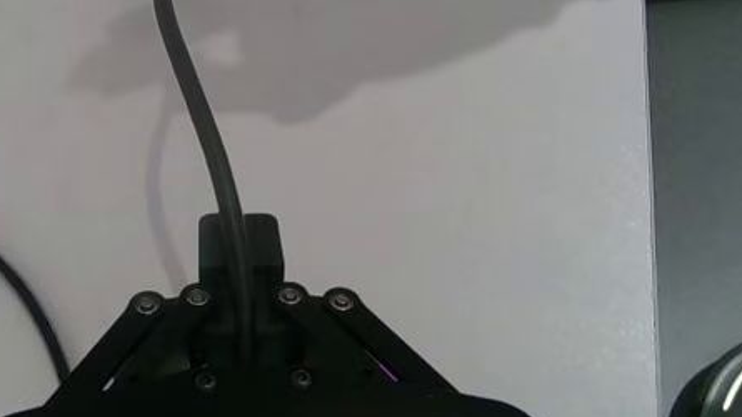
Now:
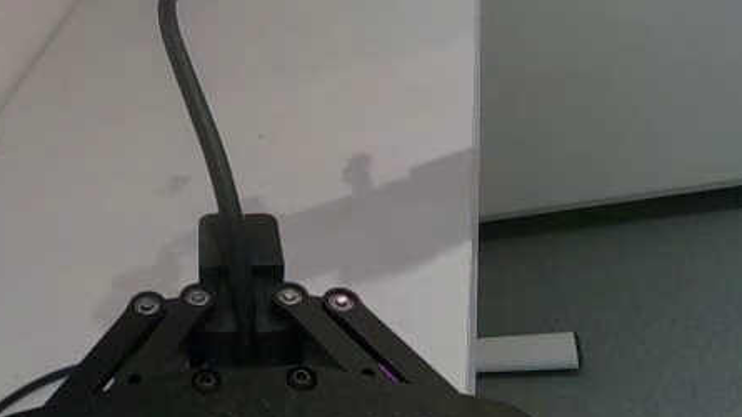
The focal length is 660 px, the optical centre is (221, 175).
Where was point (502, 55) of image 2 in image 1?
out of view
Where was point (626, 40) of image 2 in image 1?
out of view
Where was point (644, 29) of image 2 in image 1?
out of view
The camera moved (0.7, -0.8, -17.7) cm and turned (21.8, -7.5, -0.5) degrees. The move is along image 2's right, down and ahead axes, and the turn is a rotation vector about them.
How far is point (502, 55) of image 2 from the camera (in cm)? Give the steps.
In image 1: out of view, so can't triangulate
Depth by eye ≈ 107.1 cm
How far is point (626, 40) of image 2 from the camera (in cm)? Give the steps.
In image 1: out of view, so can't triangulate
Depth by eye ≈ 101.3 cm
